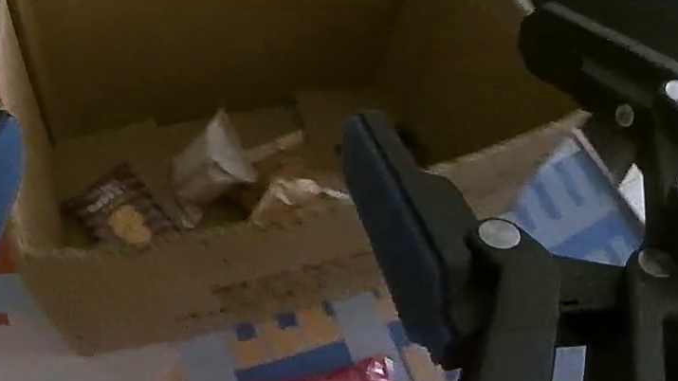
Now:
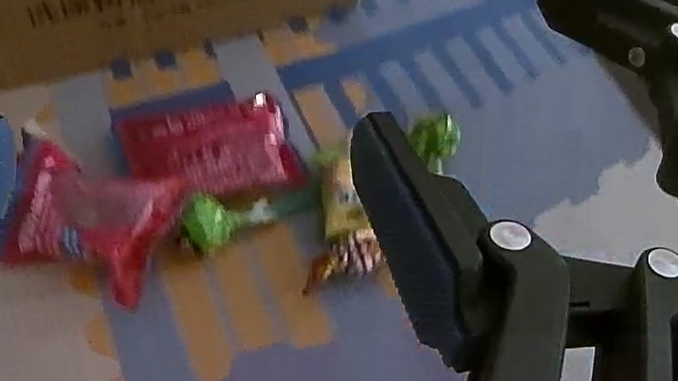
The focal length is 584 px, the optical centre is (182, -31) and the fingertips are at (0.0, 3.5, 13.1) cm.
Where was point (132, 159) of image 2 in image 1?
out of view
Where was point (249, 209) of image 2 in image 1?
out of view
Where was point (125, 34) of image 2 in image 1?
[248, 292]
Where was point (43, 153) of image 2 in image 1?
out of view
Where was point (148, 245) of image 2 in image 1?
out of view
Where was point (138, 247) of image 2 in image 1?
out of view
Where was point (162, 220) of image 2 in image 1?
out of view
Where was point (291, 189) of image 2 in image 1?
out of view
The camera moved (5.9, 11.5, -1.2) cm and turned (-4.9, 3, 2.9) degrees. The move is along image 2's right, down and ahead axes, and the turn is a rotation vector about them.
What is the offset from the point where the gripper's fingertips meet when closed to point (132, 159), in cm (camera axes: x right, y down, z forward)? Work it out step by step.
Match in image 1: out of view, so can't triangulate
Depth by eye ≈ 24.9 cm
Right of the camera ≈ -2.2 cm
Down from the camera ≈ 8.4 cm
Offset = (right, down, depth) − fingertips = (-2.2, 8.4, 24.9) − (0.0, 3.5, 13.1) = (-2.2, 4.9, 11.8) cm
Is that point where the fingertips would close? no
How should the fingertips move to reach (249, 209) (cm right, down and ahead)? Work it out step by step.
Match in image 1: out of view, so can't triangulate
Depth by eye ≈ 23.1 cm
Right of the camera ≈ 2.8 cm
Down from the camera ≈ 10.1 cm
Offset = (right, down, depth) − fingertips = (2.8, 10.1, 23.1) − (0.0, 3.5, 13.1) = (2.8, 6.6, 10.0) cm
Is that point where the fingertips would close? no
